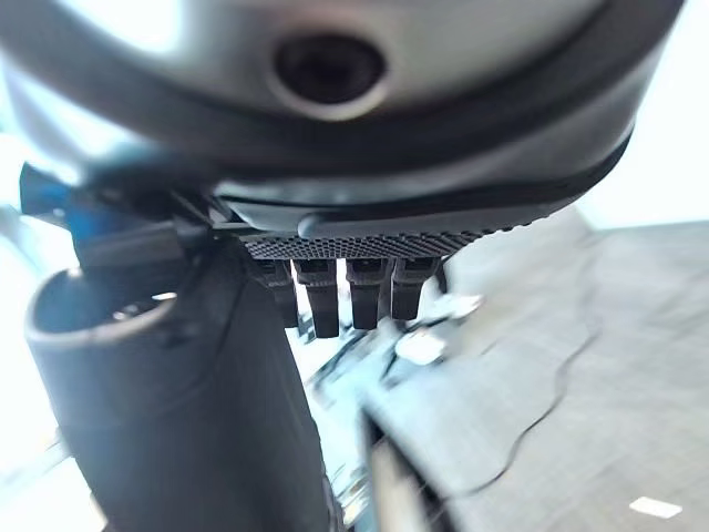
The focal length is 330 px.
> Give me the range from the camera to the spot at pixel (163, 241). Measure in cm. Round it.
6 cm
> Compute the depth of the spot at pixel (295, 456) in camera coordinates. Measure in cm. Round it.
7 cm
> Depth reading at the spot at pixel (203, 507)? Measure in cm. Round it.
6 cm
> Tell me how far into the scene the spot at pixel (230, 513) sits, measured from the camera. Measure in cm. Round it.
6 cm
